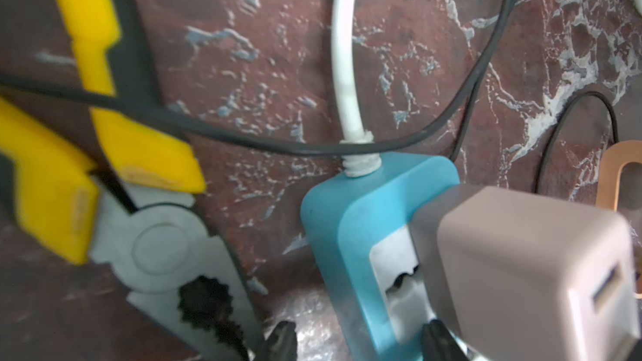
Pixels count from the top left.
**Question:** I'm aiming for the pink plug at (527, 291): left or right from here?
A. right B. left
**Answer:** A

